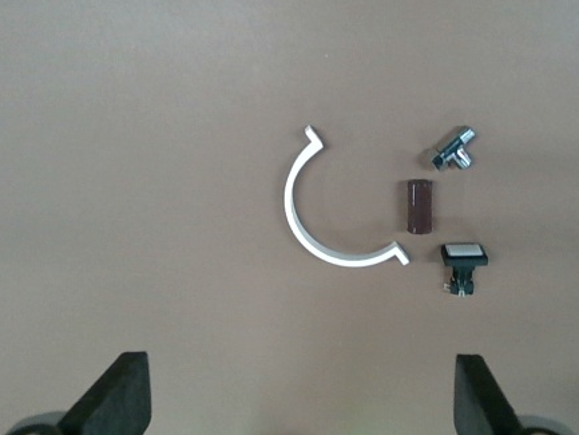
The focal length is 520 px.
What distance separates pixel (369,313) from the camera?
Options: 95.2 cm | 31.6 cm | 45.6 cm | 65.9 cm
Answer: 65.9 cm
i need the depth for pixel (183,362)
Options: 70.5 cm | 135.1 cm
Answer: 70.5 cm
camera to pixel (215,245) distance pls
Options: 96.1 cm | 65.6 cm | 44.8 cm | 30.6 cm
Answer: 65.6 cm
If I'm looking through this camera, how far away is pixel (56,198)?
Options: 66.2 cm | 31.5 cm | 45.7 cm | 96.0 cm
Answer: 66.2 cm
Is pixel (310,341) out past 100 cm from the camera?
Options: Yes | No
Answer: No
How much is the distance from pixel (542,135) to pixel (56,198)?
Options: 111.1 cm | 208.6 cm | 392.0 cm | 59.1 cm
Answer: 59.1 cm
